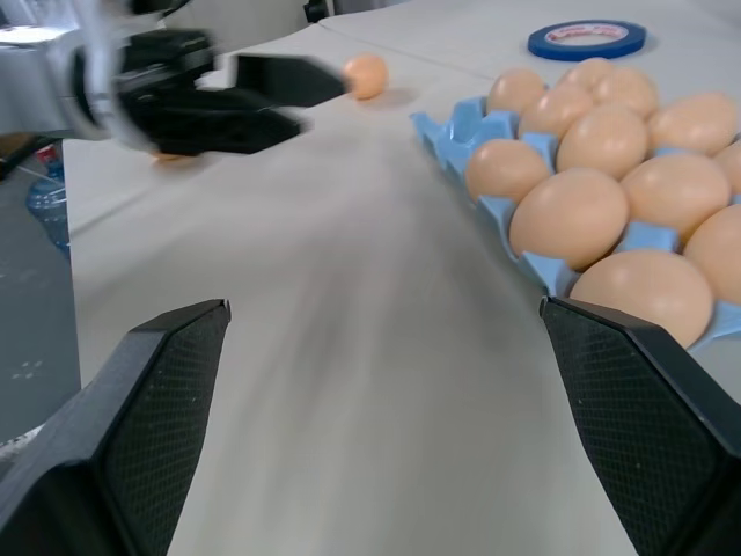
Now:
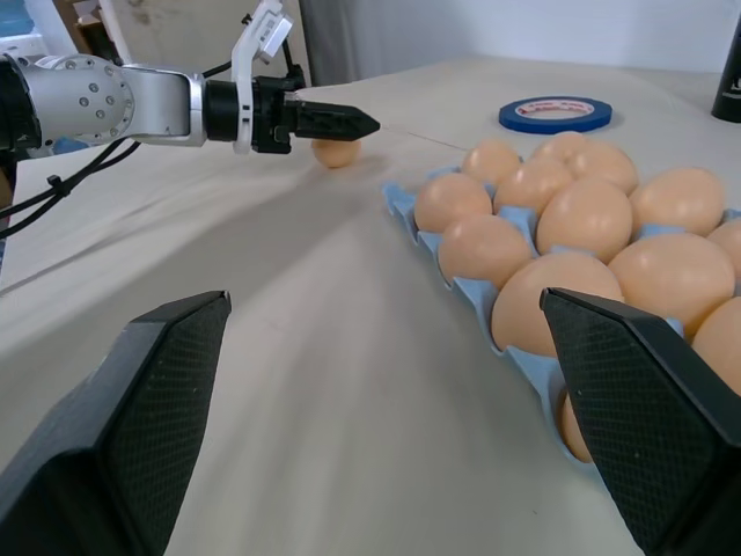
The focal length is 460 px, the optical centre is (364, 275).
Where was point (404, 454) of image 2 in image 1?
[433, 340]
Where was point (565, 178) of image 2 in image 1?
[587, 105]
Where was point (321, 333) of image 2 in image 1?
[359, 247]
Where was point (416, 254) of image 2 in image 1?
[443, 179]
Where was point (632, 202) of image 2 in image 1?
[649, 126]
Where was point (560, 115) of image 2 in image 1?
[592, 40]
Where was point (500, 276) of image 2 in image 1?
[520, 192]
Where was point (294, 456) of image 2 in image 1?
[342, 342]
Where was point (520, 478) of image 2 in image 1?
[529, 357]
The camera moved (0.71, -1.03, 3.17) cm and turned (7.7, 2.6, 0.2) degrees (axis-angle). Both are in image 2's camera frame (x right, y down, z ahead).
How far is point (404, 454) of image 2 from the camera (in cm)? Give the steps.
Match in image 1: (433, 340)
Lens distortion: small
Corrected for the turn = (433, 340) rotated by (-7.7, -2.6, -0.2) degrees = (414, 404)
Disparity in y = 404 − 454 = -50 px
Pixels from centre = 404 − 275 = 129 px
Depth = (focal length × move down − pixels from centre × move ahead) ÷ disparity = (460 × (-1.03) − 129 × 3.17) ÷ (-50) = (-473.8 − 408.93) ÷ (-50) = -882.73 ÷ (-50) = 17.7 cm
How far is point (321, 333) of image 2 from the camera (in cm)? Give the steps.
Match in image 1: (359, 247)
Lens distortion: small
Corrected for the turn = (359, 247) rotated by (-7.7, -2.6, -0.2) degrees = (338, 309)
Disparity in y = 309 − 333 = -24 px
Pixels from centre = 309 − 275 = 34 px
Depth = (focal length × move down − pixels from centre × move ahead) ÷ disparity = (460 × (-1.03) − 34 × 3.17) ÷ (-24) = (-473.8 − 107.78) ÷ (-24) = -581.58 ÷ (-24) = 24.2 cm
